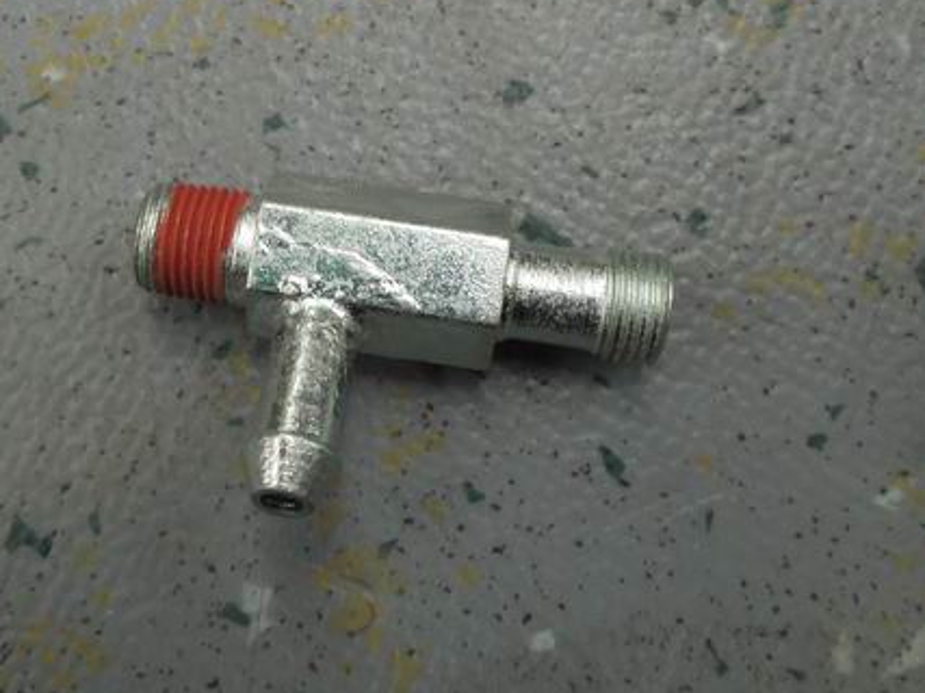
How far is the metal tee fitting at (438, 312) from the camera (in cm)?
10.7
